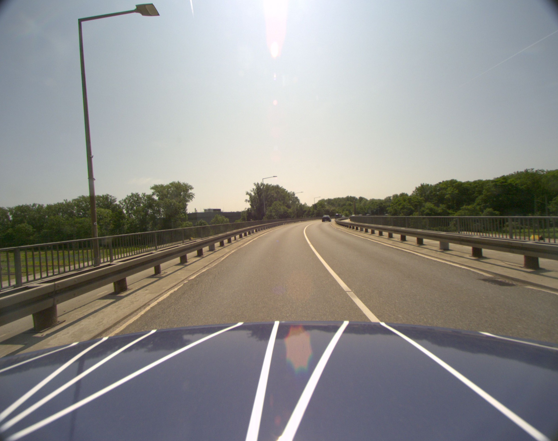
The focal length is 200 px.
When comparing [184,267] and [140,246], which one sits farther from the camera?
[140,246]

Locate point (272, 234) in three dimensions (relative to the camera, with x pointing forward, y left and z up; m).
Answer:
(19.54, 0.66, -1.28)

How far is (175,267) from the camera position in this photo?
682cm

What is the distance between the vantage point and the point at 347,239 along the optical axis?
44.8ft

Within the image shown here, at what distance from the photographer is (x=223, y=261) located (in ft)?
26.4

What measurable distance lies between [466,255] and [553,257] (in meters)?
3.04

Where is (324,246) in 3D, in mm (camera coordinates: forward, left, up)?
(10961, -2433, -1376)

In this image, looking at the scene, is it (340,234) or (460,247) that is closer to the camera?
(460,247)

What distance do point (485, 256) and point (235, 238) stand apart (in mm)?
11659

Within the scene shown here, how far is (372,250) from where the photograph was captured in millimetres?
9619

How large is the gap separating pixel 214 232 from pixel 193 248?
993 cm

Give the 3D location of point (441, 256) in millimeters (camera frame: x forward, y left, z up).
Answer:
(7255, -5702, -1248)

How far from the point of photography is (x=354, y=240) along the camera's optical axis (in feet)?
43.8

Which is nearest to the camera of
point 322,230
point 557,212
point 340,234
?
point 340,234

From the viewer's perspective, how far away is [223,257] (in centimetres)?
845

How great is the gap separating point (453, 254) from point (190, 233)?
13.2 meters

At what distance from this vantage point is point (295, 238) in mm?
14757

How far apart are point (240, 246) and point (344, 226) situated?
50.4 feet

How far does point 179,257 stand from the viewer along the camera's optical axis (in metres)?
6.11

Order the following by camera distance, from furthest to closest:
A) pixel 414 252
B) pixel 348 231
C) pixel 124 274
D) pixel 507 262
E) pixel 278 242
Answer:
pixel 348 231 → pixel 278 242 → pixel 414 252 → pixel 507 262 → pixel 124 274

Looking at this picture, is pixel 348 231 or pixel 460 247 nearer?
pixel 460 247

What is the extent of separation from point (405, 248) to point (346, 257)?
10.7ft

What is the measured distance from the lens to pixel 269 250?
1011 cm
